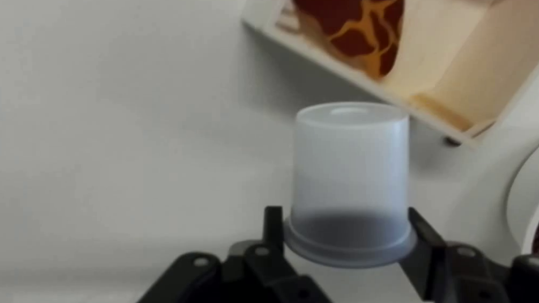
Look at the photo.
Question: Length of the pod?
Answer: approx. 6.4 cm

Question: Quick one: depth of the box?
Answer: approx. 20.6 cm

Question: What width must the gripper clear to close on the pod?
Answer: approx. 4.3 cm

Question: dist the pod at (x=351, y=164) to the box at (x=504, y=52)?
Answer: approx. 13.3 cm

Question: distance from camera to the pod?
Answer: approx. 13.7 cm

